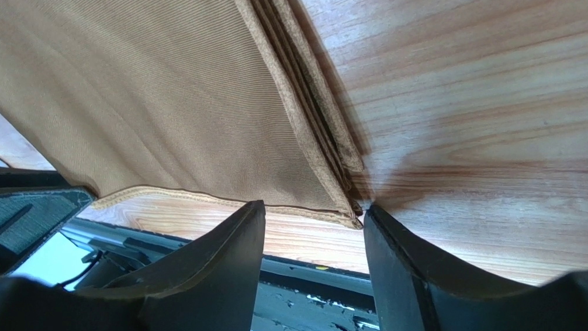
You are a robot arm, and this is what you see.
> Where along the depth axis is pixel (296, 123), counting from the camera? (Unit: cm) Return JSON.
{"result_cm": 12.6}
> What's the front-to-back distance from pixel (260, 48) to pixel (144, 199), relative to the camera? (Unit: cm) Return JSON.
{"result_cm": 19.2}
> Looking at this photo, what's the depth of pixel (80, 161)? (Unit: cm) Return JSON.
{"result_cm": 27.6}
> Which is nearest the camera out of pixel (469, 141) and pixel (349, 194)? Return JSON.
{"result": "pixel (469, 141)"}
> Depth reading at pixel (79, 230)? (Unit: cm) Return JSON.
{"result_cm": 57.7}
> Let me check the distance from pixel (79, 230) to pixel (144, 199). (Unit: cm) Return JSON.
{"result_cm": 34.5}
